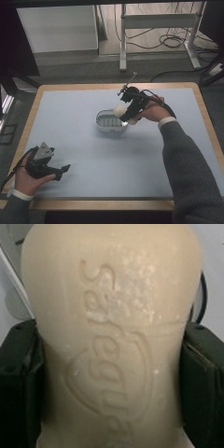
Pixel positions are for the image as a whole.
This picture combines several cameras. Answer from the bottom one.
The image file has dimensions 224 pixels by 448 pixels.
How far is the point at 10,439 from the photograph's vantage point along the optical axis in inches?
2.71

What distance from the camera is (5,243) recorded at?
0.173 meters

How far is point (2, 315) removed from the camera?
20.7cm

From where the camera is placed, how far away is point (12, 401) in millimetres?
67

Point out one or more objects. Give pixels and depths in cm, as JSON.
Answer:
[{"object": "soap dish", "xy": [15, 232], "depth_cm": 17.5}]

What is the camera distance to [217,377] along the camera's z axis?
71mm

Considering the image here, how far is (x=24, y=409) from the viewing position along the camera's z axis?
68mm

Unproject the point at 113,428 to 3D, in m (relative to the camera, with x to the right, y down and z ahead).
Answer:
(0.000, 0.020, 0.071)

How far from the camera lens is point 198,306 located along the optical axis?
0.218 metres

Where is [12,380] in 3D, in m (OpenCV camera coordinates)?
(-0.021, 0.009, 0.066)

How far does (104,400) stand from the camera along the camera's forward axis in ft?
0.230
